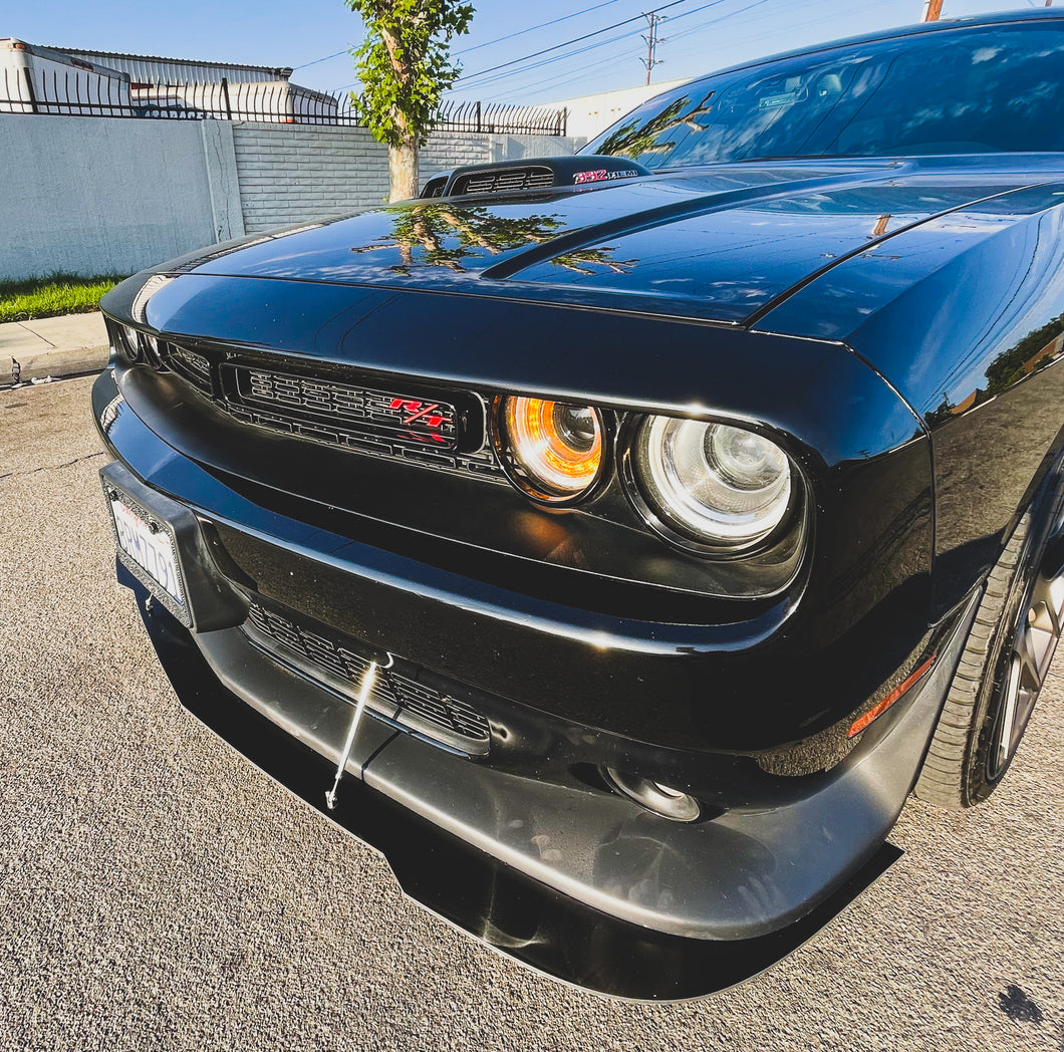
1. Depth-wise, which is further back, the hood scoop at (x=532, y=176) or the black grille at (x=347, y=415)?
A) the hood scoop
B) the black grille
A)
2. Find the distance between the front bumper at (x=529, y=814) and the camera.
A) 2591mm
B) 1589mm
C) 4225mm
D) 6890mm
B)
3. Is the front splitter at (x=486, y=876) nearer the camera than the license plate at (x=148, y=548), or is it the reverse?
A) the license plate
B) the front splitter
B)
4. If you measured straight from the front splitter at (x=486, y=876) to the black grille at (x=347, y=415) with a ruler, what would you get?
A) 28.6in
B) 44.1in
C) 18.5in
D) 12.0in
A)
